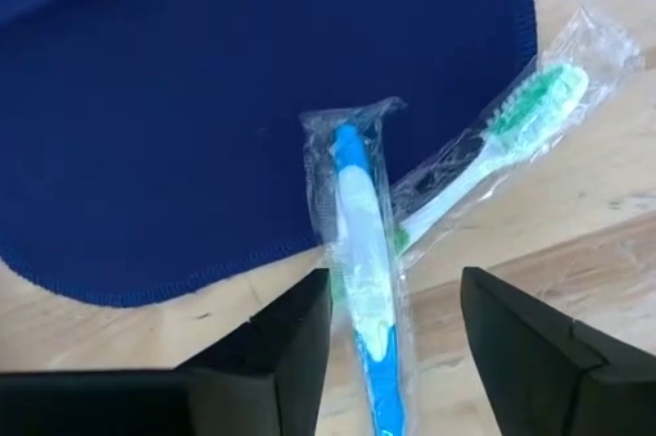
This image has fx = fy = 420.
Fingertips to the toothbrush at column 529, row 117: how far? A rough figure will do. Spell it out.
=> Six centimetres.
